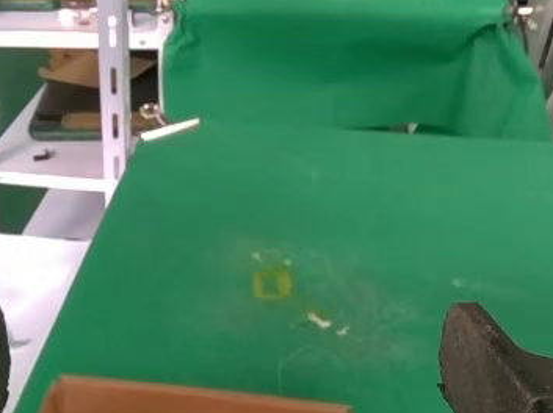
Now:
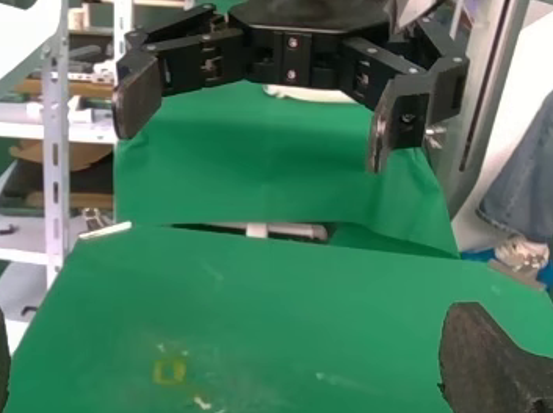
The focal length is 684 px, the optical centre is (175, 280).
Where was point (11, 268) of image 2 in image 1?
[50, 195]
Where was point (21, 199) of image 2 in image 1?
[55, 122]
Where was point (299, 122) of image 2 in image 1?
[370, 10]
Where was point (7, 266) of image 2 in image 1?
[45, 194]
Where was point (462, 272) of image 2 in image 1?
out of view
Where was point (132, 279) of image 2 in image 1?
[211, 180]
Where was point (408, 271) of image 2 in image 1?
[540, 160]
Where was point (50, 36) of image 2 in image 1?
out of view
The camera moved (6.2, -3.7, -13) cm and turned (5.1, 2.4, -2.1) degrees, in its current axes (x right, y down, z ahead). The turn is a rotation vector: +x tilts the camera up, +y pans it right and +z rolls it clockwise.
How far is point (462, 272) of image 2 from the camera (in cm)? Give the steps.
Match in image 1: out of view, so can't triangulate
Depth by eye ≈ 87.9 cm
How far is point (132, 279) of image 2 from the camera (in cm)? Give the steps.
Match in image 1: (211, 180)
Lens distortion: small
With the camera's turn undone = (211, 180) rotated by (-5.1, -2.4, 2.1) degrees = (185, 242)
Shift in x = 185 − 132 = 53 px
Pixels from centre = 185 − 175 = 10 px
Depth = (focal length × move right − pixels from centre × move ahead) / shift = (684 × 6.2 − 10 × (-13)) / 53 = (4240.8 − (-130)) / 53 = 4370.8 / 53 = 82.5 cm
